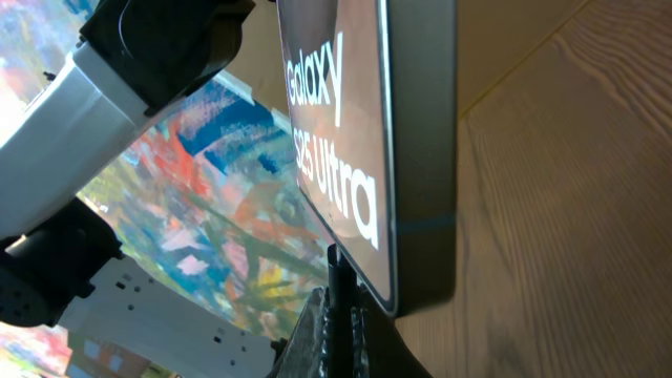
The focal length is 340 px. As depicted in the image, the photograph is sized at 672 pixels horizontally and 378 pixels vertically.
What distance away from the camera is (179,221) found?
3.845 ft

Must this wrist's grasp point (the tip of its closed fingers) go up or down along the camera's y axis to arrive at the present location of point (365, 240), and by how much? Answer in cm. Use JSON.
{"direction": "up", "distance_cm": 2.7}

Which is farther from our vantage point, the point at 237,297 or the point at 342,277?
the point at 237,297

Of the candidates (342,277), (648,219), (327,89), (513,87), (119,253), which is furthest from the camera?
(513,87)

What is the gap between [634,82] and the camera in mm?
383

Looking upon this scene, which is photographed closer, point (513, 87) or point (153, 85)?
point (153, 85)

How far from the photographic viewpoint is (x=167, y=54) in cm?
18.0

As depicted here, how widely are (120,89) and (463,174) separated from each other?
0.525 m

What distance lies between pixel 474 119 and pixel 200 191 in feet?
2.662

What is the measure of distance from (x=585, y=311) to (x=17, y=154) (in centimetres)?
44.8

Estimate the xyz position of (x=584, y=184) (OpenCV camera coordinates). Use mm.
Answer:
(271, -3, 363)

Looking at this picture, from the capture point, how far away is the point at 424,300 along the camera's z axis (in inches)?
1.70

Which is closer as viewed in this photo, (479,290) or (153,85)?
(153,85)

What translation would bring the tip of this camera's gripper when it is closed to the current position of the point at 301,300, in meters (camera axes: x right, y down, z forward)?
(-0.120, 0.407, 1.226)

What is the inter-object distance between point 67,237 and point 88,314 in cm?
7.1

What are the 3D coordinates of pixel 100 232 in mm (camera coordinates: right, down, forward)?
(-227, 44, 329)

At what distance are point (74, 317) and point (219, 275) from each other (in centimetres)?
109.0

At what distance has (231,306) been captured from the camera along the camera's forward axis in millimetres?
1463

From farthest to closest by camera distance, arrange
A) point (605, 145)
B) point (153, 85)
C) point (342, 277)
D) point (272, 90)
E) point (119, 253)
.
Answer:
point (272, 90) > point (605, 145) > point (119, 253) > point (153, 85) > point (342, 277)

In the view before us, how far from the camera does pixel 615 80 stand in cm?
41.0

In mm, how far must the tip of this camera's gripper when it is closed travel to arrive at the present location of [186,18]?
163

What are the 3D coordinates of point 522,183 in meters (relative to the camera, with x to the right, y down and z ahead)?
(0.250, -0.005, 0.447)

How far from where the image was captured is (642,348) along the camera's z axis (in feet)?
0.796

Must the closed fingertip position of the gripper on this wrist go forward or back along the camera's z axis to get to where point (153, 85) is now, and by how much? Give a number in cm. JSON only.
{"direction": "forward", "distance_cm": 9.4}

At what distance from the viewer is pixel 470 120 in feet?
2.232

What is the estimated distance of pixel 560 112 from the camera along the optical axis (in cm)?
46.1
